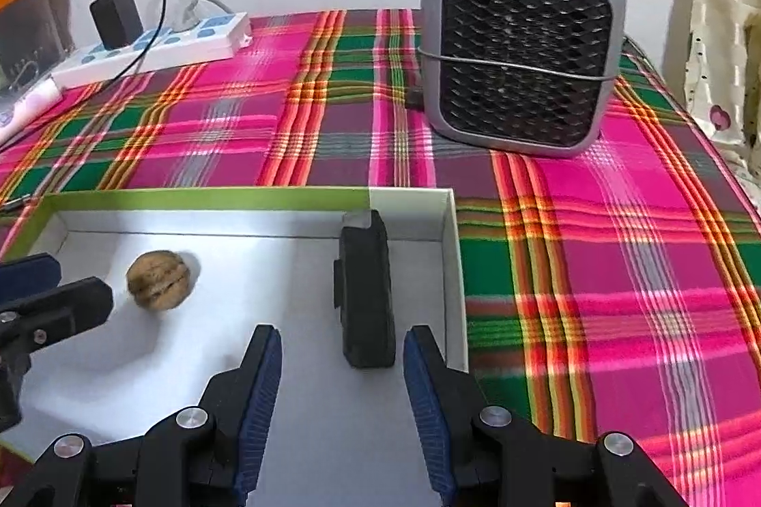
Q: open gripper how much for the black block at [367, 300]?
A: Looks like 0.024 metres.
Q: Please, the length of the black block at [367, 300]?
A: My estimate is 0.060 metres.
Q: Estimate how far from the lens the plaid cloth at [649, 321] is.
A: Somewhere near 0.160 metres.
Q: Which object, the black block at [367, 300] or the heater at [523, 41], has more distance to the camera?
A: The heater is more distant.
